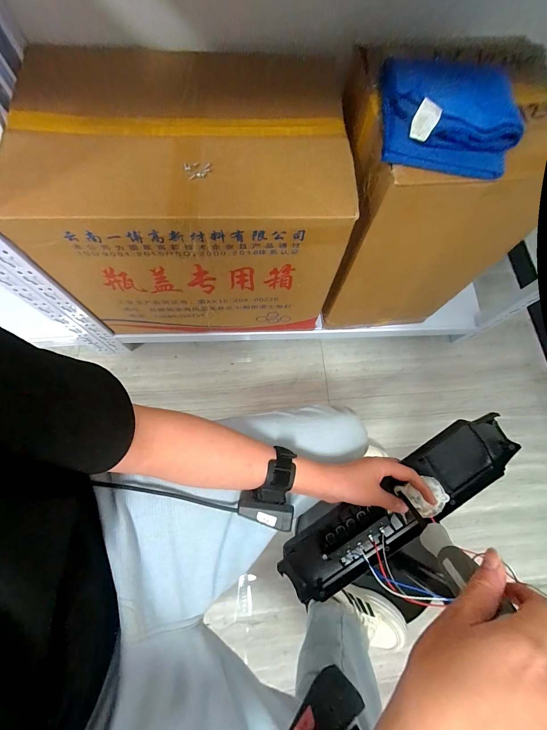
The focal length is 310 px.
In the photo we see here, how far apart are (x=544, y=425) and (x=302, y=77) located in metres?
1.242

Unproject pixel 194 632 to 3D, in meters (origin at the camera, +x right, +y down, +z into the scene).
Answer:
(-0.093, 0.315, 0.366)

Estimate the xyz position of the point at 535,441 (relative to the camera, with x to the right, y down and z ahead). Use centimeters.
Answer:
(88.4, 25.9, 105.0)

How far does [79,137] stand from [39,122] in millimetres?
83

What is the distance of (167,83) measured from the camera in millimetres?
632

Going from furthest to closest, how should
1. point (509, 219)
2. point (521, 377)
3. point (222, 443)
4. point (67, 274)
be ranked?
point (521, 377), point (67, 274), point (509, 219), point (222, 443)

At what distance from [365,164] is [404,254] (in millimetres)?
200

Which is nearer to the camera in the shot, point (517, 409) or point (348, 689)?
point (348, 689)

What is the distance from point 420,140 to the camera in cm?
41.2

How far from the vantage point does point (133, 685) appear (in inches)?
12.87

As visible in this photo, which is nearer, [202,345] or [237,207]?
[237,207]

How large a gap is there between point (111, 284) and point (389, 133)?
56.7 cm

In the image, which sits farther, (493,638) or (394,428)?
(394,428)

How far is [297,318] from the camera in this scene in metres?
0.840

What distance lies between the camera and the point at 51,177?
510mm

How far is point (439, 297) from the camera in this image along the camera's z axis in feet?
2.629

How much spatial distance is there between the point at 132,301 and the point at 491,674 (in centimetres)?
77.4

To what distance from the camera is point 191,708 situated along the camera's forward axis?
0.336 metres

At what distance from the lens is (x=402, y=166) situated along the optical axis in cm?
43.5

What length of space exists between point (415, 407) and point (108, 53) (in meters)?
1.160

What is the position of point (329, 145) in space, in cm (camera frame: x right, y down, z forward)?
(9.4, -37.1, 52.6)

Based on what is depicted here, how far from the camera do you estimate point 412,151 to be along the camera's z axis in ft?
1.382

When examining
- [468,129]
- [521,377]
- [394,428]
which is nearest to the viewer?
[468,129]
